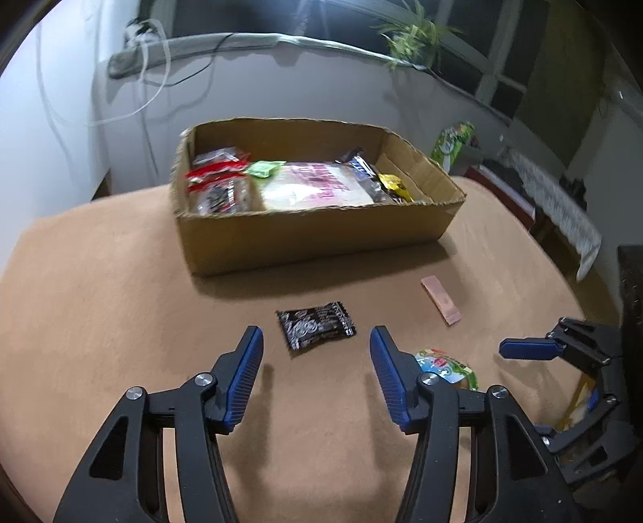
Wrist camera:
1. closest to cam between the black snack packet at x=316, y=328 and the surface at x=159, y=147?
The black snack packet at x=316, y=328.
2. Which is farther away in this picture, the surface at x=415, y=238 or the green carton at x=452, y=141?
The green carton at x=452, y=141.
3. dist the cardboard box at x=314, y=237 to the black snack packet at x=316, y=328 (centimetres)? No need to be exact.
6 cm.
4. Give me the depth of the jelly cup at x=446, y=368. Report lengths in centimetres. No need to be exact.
13 cm.
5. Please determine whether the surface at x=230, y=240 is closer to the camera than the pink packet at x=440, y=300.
Yes.
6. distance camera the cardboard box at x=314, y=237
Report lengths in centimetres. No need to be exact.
17 cm.
